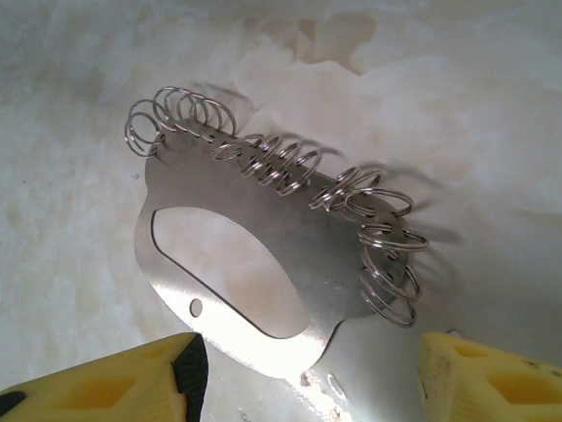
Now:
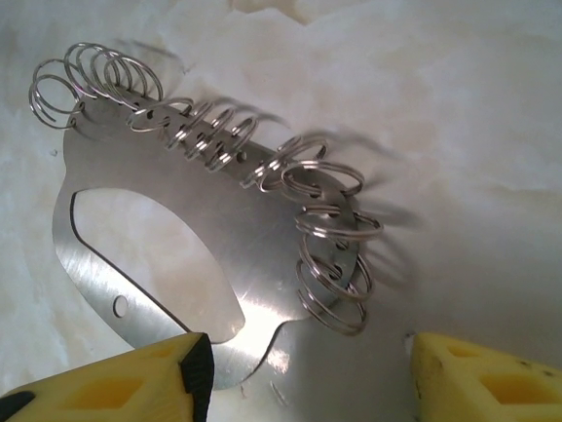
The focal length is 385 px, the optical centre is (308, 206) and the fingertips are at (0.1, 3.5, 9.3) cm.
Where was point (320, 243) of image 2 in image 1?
[376, 254]
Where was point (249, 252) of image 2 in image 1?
[313, 262]
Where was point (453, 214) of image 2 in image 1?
[486, 233]
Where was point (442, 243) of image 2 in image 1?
[478, 256]
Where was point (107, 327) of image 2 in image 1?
[184, 326]
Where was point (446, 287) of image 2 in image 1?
[481, 292]
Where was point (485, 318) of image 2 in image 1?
[515, 318]
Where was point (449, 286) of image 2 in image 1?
[484, 291]
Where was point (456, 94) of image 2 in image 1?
[487, 135]
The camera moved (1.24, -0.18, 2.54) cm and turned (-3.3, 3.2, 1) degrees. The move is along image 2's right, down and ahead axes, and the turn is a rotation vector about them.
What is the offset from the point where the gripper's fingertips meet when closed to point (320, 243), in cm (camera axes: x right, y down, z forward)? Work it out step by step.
Match in image 1: (376, 254)
Lens distortion: small
With the camera's turn undone = (376, 254) rotated by (3.3, -3.2, -1) degrees = (354, 230)
Disparity in x = 354 - 320 = 34 px
Pixels from centre = 354 - 308 = 46 px
Depth = (focal length * move right - pixels from centre * move ahead) / disparity = (385 * 1.24 - 46 * 2.54) / 34 = (477.4 - 116.84) / 34 = 360.56 / 34 = 10.6 cm
Right of the camera = (x - centre x) * depth / focal length = (320 - 308) * 10.6 / 385 = 0.3 cm
Down from the camera = (y - centre y) * depth / focal length = (243 - 206) * 10.6 / 385 = 1.0 cm
From the fingertips = (right, down, depth) - fingertips = (0.3, 1.0, 10.6) - (0.1, 3.5, 9.3) = (0.2, -2.5, 1.3) cm
Would the fingertips close on that exact spot? no
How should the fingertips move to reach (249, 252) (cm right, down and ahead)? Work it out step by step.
Match in image 1: (313, 262)
Lens distortion: small
With the camera's turn undone = (313, 262) rotated by (3.3, -3.2, -1) degrees = (292, 240)
Disparity in x = 292 - 249 = 43 px
Pixels from centre = 292 - 308 = -16 px
Depth = (focal length * move right - pixels from centre * move ahead) / disparity = (385 * 1.24 - (-16) * 2.54) / 43 = (477.4 - (-40.64)) / 43 = 518.04 / 43 = 12.0 cm
Right of the camera = (x - centre x) * depth / focal length = (249 - 308) * 12.0 / 385 = -1.8 cm
Down from the camera = (y - centre y) * depth / focal length = (252 - 206) * 12.0 / 385 = 1.4 cm
From the fingertips = (right, down, depth) - fingertips = (-1.8, 1.4, 12.0) - (0.1, 3.5, 9.3) = (-1.9, -2.1, 2.7) cm
Would the fingertips close on that exact spot? no
